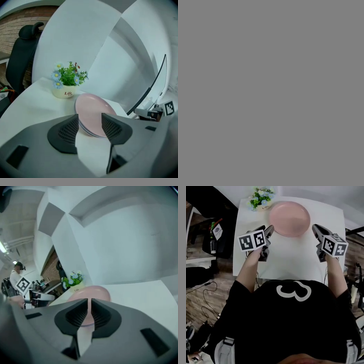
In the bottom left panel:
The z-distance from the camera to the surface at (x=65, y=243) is 0.445 m.
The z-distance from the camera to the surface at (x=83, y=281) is 0.509 m.
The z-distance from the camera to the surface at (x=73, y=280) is 0.372 m.
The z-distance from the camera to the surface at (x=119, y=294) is 0.264 m.
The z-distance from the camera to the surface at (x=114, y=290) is 0.314 m.
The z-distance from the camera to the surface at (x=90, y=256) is 0.475 m.
